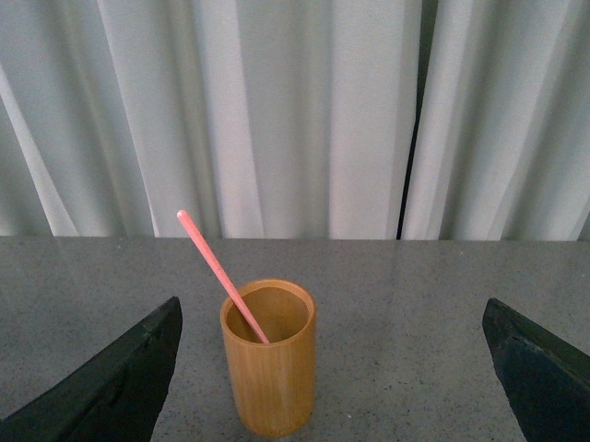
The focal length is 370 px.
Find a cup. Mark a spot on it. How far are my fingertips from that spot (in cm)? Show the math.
Where the fingertips would meet: at (324, 308), depth ≈ 10.0 cm
Cup: at (273, 375), depth ≈ 29.2 cm
Ahead = object depth - fingertip depth = 29.2 - 10.0 = 19.2 cm
Right of the fingertips ≈ -2.6 cm
Down from the fingertips ≈ 9.7 cm
Total distance = sqrt(ahead^2 + right^2 + down^2) = sqrt(19.2^2 + (-2.6)^2 + 9.7^2) = 21.7 cm
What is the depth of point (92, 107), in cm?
58.9
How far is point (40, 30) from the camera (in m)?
0.497
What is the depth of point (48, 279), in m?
0.556
